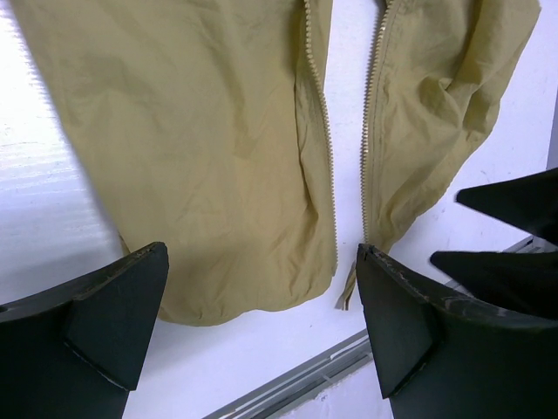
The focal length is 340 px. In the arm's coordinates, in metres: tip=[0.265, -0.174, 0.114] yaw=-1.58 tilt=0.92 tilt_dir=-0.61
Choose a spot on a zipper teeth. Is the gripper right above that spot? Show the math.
Zipper teeth: at (315, 72)
Spot straight below the gripper: (184, 221)
Error right in the picture ≈ 0.100 m
Error up in the picture ≈ 0.101 m
Picture right, in the arm's axes = (cos(yaw), sin(yaw)) = (cos(-1.58), sin(-1.58)) = (-0.009, -1.000)
Picture up, in the arm's axes = (-sin(yaw), cos(yaw)) = (1.000, -0.009)
Move = error right × picture right + error up × picture up = 0.100 × (-0.009, -1.000) + 0.101 × (1.000, -0.009) = (0.100, -0.101) m
Goal = tip + move = (0.265, -0.174) + (0.100, -0.101) = (0.365, -0.275) m
Distance to move = √(0.100² + (-0.101)²) = 0.142 m
Lined up (within 0.02 m)? 0.142 ≥ 0.02, so no
